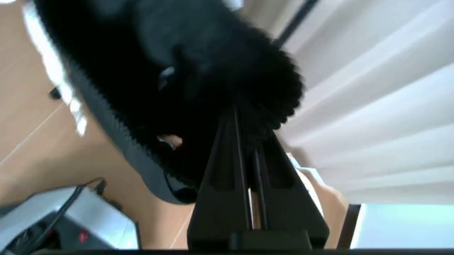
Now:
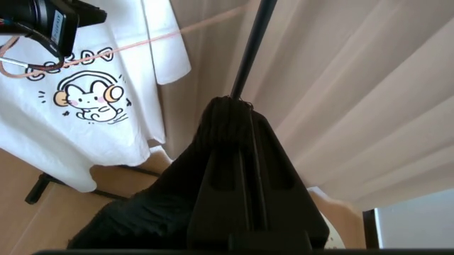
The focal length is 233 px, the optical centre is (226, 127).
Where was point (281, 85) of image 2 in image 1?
[321, 53]
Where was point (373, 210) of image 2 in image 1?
[360, 204]
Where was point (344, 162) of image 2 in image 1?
[352, 151]
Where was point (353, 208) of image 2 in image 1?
[342, 198]
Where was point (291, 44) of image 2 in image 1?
[349, 11]
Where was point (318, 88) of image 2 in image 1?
[358, 65]
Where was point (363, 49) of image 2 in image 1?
[423, 34]
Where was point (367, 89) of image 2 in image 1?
[407, 80]
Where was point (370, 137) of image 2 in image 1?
[389, 132]
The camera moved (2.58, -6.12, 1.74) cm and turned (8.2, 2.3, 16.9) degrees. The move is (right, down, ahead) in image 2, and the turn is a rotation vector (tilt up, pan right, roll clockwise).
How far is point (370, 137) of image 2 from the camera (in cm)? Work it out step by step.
In image 1: (389, 132)
Lens distortion: small
Without the rotation = (389, 132) rotated by (-8.2, -2.3, -16.9) degrees = (375, 119)
Shift in y = 119 − 137 = -18 px
Pixels from centre = 119 − 127 = -8 px
Depth = (focal length × move down − pixels from centre × move ahead) / shift = (233 × (-6.12) − (-8) × 1.74) / (-18) = (-1425.96 − (-13.92)) / (-18) = -1412.04 / (-18) = 78.4 cm
